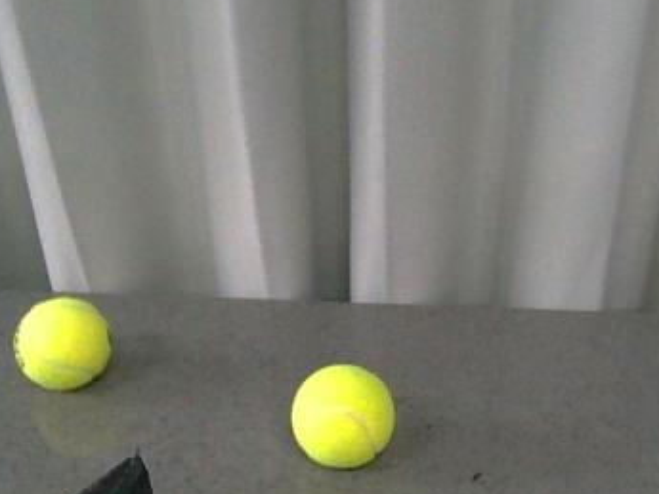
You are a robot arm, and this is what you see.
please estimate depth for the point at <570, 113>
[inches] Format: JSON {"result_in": 24.1}
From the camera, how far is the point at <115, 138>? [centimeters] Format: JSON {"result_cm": 68.6}
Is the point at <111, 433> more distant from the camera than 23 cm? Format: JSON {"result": true}
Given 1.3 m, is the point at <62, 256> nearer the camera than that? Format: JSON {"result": true}
